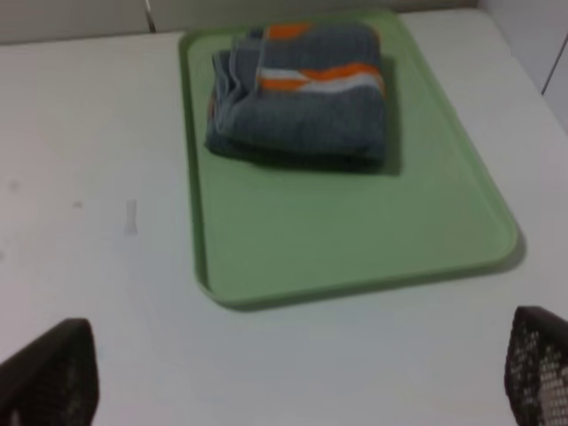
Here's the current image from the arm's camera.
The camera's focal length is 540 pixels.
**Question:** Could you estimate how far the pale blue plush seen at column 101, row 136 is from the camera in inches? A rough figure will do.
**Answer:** Not visible.

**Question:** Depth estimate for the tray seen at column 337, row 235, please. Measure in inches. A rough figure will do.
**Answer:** 18

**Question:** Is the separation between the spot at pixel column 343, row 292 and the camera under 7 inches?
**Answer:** No.

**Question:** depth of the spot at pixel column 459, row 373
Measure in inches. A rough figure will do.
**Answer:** 15

